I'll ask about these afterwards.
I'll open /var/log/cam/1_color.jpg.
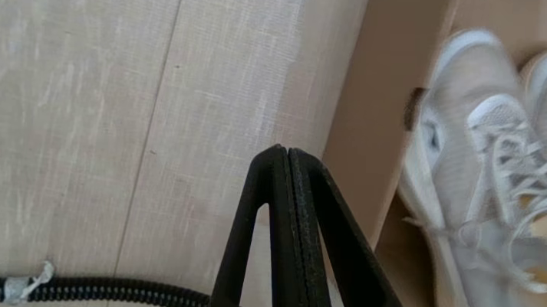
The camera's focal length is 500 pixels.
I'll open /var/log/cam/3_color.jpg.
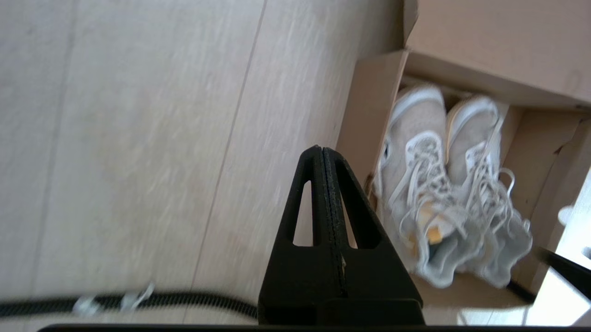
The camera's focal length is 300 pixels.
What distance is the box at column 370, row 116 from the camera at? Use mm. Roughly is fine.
From the lens, the box at column 370, row 116 is about 353 mm away.
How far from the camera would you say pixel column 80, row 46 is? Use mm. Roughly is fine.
The depth of pixel column 80, row 46 is 348 mm.
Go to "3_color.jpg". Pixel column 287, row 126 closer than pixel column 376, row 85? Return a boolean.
False
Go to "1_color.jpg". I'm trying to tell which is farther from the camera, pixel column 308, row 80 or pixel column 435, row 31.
Of the pair pixel column 308, row 80 and pixel column 435, row 31, the one farther out is pixel column 308, row 80.
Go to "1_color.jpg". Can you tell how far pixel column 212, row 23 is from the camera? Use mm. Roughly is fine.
The range from the camera to pixel column 212, row 23 is 390 mm.
